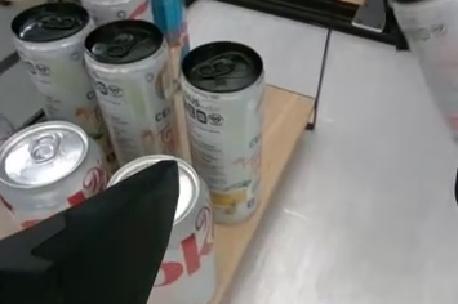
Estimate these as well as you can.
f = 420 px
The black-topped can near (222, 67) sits 11in from the camera.
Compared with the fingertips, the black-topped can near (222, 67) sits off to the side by 2in left.
